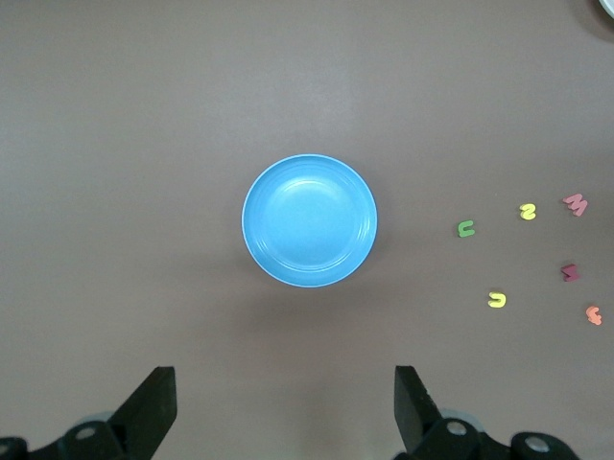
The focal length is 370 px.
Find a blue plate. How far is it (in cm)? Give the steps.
Pixel: (310, 215)
Endpoints: (242, 220), (376, 220)
Span in pixels = 376 - 242 = 134 px
Actual span ≈ 19.6 cm
Distance = focal length × actual span / span in pixels = 370 × 19.6 / 134 = 54.1 cm
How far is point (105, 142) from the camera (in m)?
0.54
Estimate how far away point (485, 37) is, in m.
0.53
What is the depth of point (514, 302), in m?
0.60
